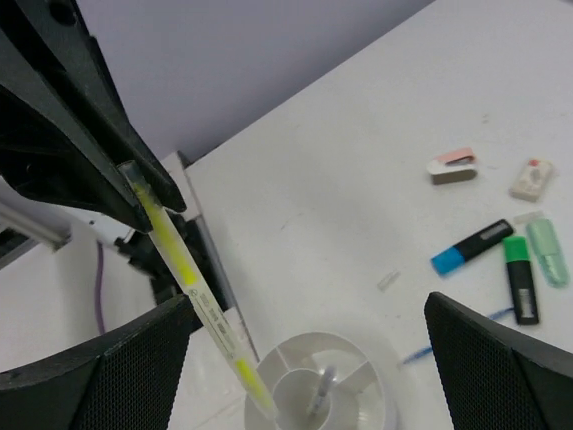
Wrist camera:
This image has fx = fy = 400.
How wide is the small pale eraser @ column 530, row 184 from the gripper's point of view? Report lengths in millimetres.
32 mm.
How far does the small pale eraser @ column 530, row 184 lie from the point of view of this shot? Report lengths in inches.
19 in.
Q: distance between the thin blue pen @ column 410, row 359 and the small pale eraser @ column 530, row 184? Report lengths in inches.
10 in.
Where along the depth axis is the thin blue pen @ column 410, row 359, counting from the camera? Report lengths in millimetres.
461 mm.
